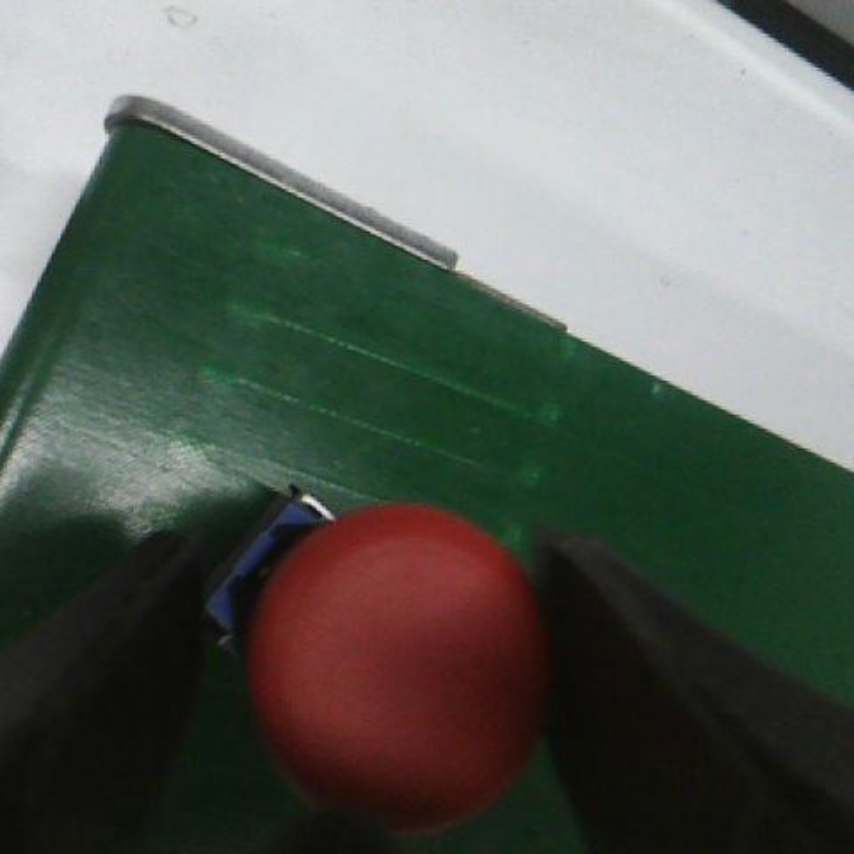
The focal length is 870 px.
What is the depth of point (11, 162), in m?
0.238
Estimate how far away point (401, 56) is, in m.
0.284
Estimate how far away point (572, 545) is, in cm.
11.4
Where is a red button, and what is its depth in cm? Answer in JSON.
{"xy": [399, 650], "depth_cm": 10.7}
